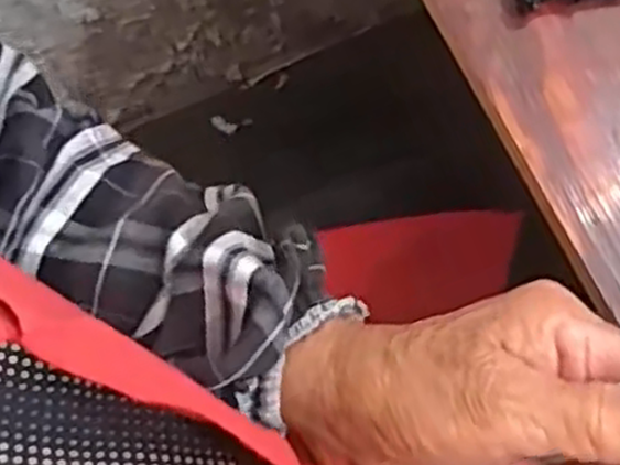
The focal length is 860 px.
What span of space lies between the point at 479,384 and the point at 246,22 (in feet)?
3.017

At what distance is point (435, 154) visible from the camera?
1205 millimetres

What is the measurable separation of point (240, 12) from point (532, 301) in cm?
88.4

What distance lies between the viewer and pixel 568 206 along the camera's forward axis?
39.8 cm

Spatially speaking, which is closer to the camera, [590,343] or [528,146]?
[590,343]

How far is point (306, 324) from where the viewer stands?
0.313 metres

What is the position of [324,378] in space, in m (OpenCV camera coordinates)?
(0.005, 0.051, 0.302)

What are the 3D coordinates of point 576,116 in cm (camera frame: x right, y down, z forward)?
(13.0, -5.7, 41.0)

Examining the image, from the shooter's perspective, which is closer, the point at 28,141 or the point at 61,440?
the point at 61,440

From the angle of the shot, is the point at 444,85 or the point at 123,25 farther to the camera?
the point at 444,85

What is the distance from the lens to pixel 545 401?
0.886 feet

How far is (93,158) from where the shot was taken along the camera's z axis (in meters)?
0.339

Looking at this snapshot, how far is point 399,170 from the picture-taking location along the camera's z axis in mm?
1217

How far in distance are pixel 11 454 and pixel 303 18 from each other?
1019 millimetres

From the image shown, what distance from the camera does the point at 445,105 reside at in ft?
3.959

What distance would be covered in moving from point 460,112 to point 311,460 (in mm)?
741

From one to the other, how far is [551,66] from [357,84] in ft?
2.757

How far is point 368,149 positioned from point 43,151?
0.920 metres

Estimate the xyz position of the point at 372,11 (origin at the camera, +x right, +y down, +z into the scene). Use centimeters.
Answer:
(9.0, -31.6, 120.9)

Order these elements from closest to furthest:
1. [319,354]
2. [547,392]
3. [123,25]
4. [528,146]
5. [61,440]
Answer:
[61,440] < [547,392] < [319,354] < [528,146] < [123,25]

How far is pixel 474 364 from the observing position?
0.911ft

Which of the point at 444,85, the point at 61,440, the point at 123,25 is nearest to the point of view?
the point at 61,440

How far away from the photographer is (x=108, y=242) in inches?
12.48
